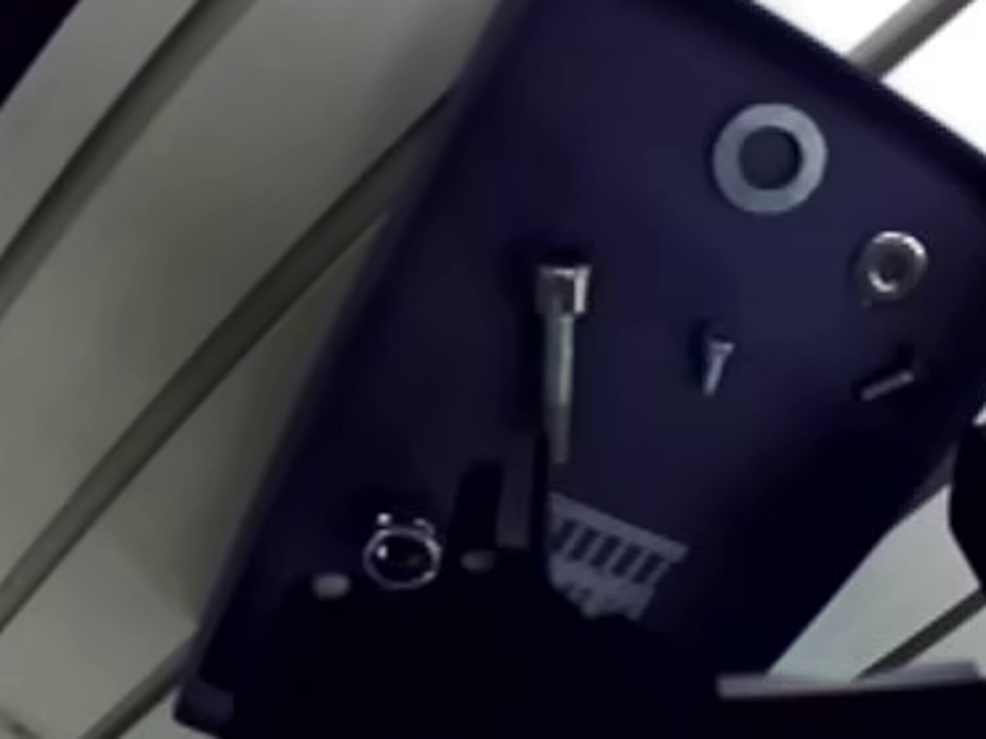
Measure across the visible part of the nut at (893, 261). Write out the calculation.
Actual span ≈ 1.7 cm
Opposite edges: (863, 292), (916, 239)
Span in the image = sqrt((916 - 863)^2 + (292 - 239)^2) = 75 px
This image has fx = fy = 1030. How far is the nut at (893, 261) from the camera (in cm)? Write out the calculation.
Depth = focal length * actual span / span in the image = 1030 * 1.7 / 75 = 23.3 cm
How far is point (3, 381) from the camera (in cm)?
21.8
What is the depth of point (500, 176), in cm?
20.0
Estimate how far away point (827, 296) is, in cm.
21.8
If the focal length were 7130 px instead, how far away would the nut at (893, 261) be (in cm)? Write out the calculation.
Depth = focal length * actual span / span in the image = 7130 * 1.7 / 75 = 161.6 cm
